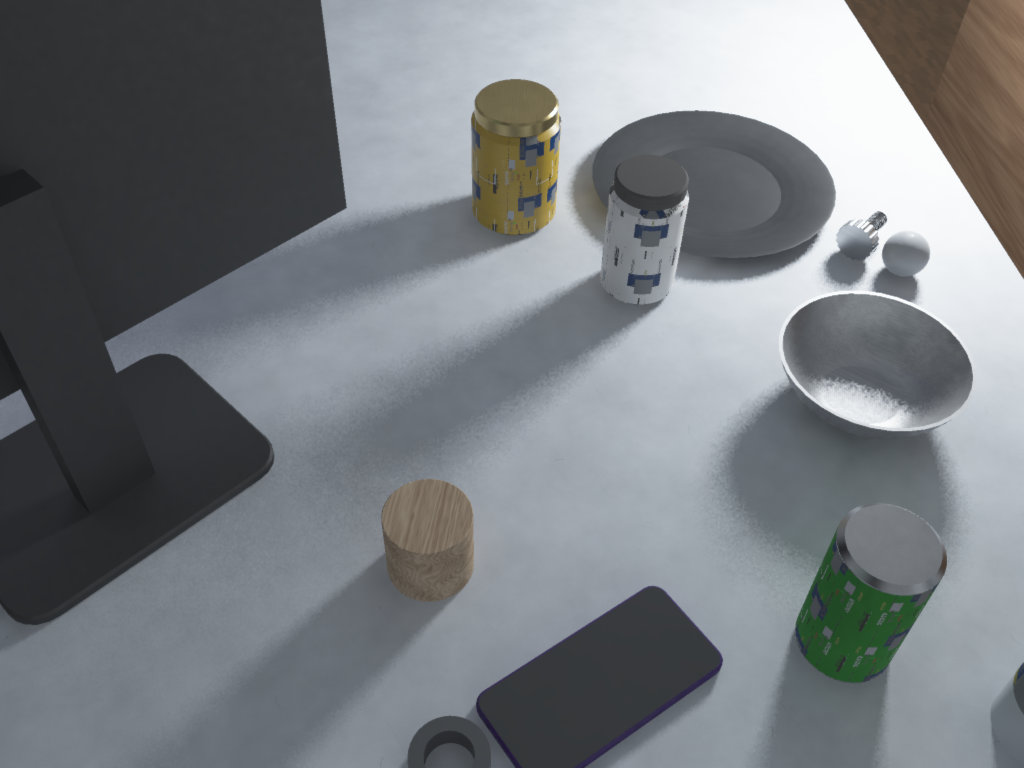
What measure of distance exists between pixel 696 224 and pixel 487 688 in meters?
0.53

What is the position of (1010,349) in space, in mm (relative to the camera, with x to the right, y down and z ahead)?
(442, -31, 911)

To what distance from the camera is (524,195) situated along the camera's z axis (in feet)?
3.15

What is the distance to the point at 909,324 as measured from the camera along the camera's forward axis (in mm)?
878

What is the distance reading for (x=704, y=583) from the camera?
2.441 feet

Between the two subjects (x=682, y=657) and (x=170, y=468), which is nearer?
(x=682, y=657)

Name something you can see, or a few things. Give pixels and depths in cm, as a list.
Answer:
- bowl [876, 364]: 88.8 cm
- bolt [861, 236]: 96.6 cm

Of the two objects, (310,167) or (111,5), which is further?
(310,167)

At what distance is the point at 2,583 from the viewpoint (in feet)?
2.37

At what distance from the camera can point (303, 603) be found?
2.384 ft

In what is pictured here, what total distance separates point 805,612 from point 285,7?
529mm

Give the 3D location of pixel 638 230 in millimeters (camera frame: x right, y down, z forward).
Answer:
(107, -130, 871)

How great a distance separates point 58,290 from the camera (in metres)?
0.63

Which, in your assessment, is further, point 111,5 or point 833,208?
point 833,208

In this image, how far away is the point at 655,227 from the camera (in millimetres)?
866

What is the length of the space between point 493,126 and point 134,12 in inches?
14.79

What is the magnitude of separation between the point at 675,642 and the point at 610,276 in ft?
1.16

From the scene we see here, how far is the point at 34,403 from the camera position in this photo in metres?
0.67
